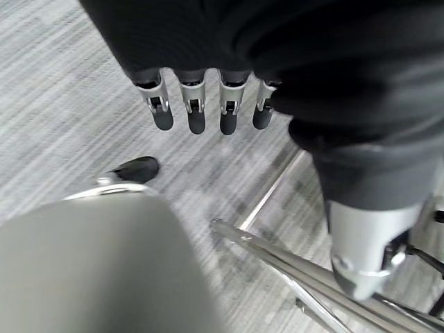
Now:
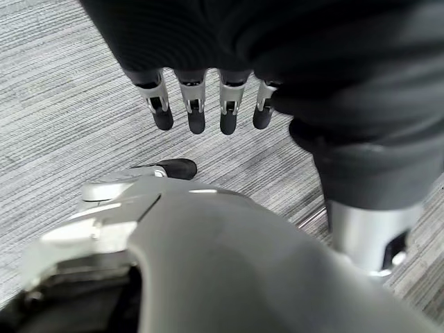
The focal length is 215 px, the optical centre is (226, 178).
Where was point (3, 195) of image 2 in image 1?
out of view
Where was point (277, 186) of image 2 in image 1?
[245, 158]
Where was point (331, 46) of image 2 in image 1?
on the gripper
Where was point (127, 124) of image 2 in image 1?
[70, 138]
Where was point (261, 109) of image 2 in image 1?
on the gripper
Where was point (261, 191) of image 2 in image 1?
[231, 168]
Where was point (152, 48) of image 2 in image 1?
on the gripper
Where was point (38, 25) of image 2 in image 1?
out of view
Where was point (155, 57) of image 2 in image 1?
on the gripper
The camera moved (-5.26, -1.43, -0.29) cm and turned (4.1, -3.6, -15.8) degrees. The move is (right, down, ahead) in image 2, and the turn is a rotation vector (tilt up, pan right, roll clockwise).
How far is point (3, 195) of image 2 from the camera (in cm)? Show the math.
In image 1: out of view, so can't triangulate
Depth ~ 48.4 cm
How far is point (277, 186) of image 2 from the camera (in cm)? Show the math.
In image 1: (245, 158)
Lens distortion: small
With the camera's turn undone = (245, 158) rotated by (-4.1, 3.6, 15.8) degrees = (261, 181)
Disparity in x = 261 - 277 = -16 px
Pixels from centre = 261 - 226 = 35 px
Depth = (focal length * move right - pixels from centre * move ahead) / disparity = (215 * (-5.26) - 35 * (-0.29)) / (-16) = (-1130.9 - (-10.15)) / (-16) = -1120.75 / (-16) = 70.0 cm
